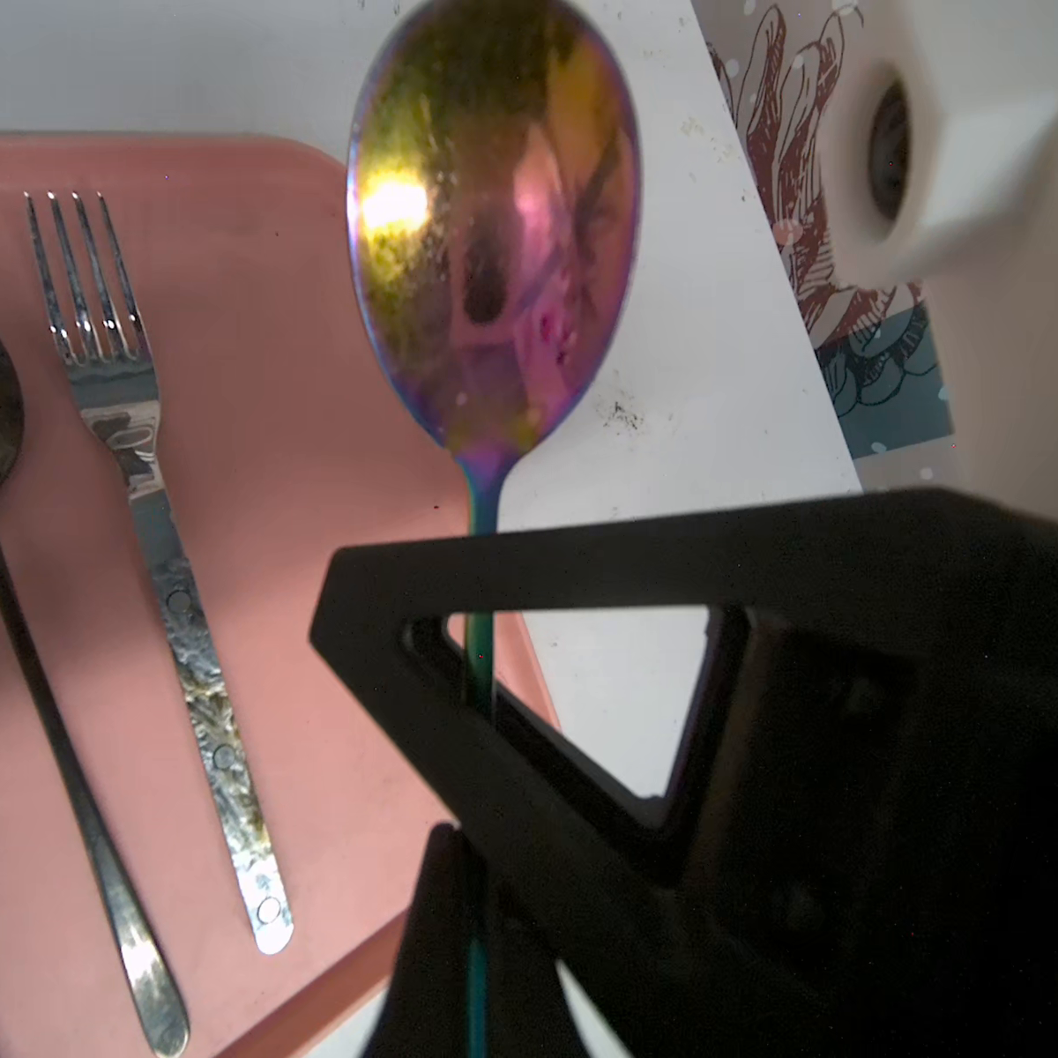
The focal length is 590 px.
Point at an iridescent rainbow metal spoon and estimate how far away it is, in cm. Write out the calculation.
Location: (493, 137)
Endpoints: (353, 267), (630, 267)
Size in pixels = 630 − 353 = 277 px
Actual size ≈ 4.0 cm
Distance from the camera = focal length × actual size ÷ size in pixels = 590 × 4.0 ÷ 277 = 8.5 cm
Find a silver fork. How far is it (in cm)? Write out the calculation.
Location: (111, 368)
Endpoints: (58, 199), (284, 945)
Size in pixels = √((284 − 58)² + (945 − 199)²) = 779 px
Actual size ≈ 23.5 cm
Distance from the camera = focal length × actual size ÷ size in pixels = 590 × 23.5 ÷ 779 = 17.8 cm
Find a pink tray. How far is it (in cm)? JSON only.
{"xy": [305, 468], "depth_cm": 21.6}
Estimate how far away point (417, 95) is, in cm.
7.8
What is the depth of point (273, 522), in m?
0.208
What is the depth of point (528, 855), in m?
0.069
